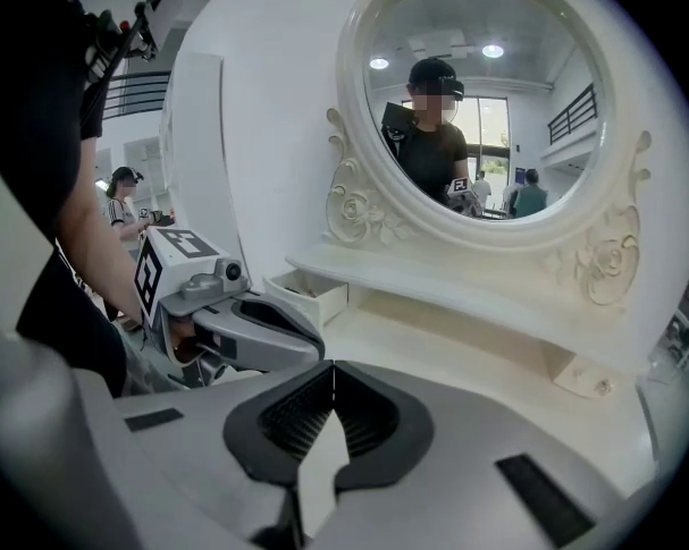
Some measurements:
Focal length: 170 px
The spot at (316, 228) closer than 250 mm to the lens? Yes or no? no
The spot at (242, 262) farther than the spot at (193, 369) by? about 811 mm
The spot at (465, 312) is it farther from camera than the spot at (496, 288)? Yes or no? no
